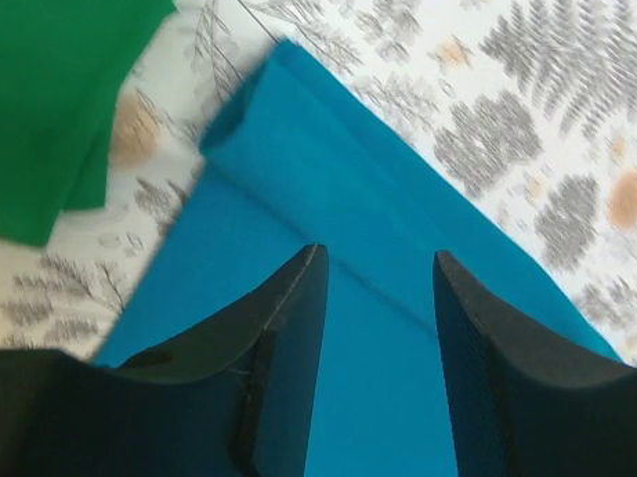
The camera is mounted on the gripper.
distance camera the cloth at (303, 169)
Use inches. Reply in plain English.
Answer:
Around 8.5 inches.
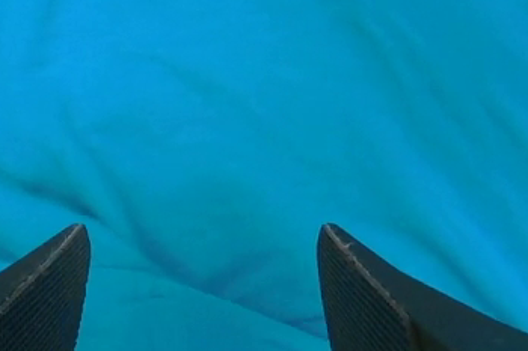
distance camera the teal cloth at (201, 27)
Use inches. Reply in plain English.
Answer:
Around 9.9 inches.
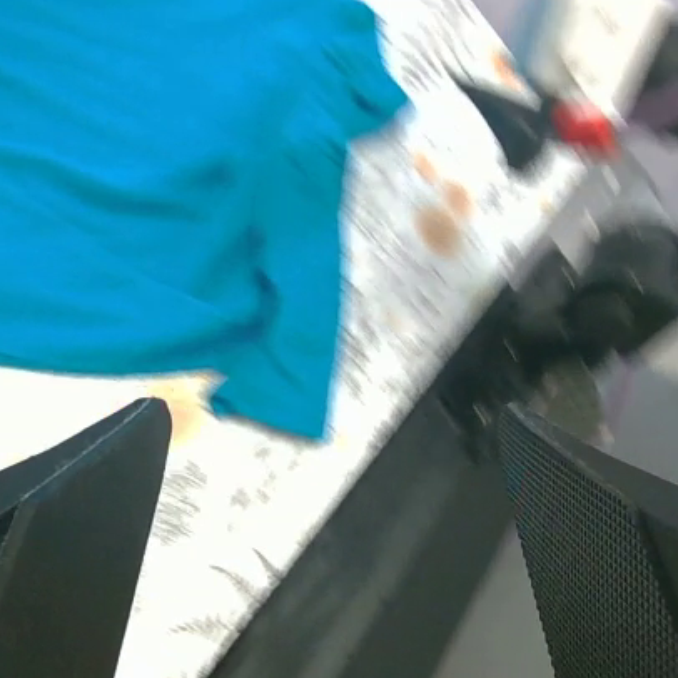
distance camera the cloth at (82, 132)
Use inches. Reply in plain English.
Answer:
Around 15.1 inches.
